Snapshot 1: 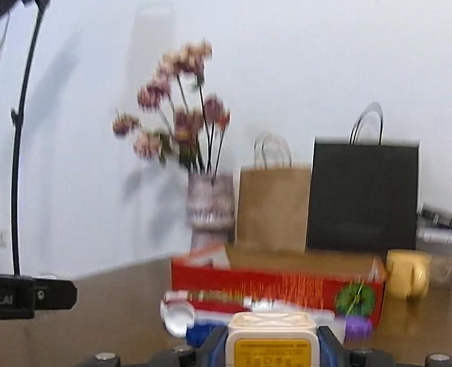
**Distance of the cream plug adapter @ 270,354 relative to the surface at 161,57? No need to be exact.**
120cm

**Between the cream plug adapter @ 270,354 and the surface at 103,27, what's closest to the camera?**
The cream plug adapter @ 270,354

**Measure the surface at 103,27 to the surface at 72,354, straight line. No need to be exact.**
134cm

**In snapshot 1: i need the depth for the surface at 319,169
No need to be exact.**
81cm

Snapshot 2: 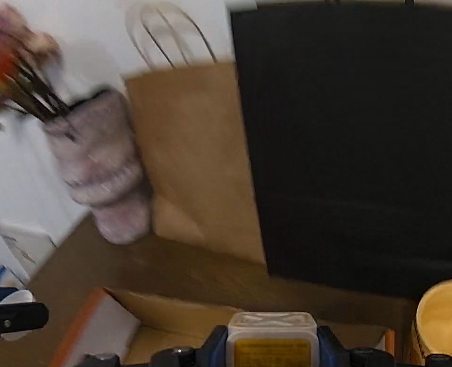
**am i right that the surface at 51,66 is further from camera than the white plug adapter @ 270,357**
Yep

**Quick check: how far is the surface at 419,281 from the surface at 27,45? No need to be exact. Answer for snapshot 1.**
202cm

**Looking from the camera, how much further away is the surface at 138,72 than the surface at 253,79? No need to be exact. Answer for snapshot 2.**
17cm

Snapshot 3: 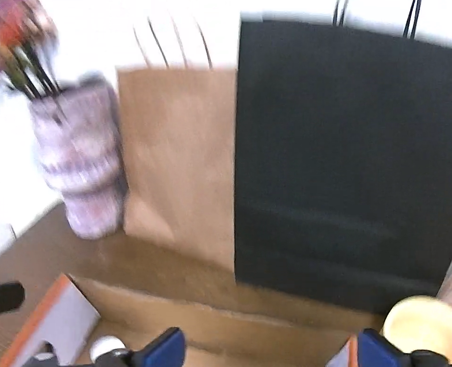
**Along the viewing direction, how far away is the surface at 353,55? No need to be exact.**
28cm

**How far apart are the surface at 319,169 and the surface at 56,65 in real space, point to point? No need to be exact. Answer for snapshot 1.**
131cm

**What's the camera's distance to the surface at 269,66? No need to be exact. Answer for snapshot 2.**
31cm

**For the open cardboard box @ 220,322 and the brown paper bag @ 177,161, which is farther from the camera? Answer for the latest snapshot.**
The brown paper bag

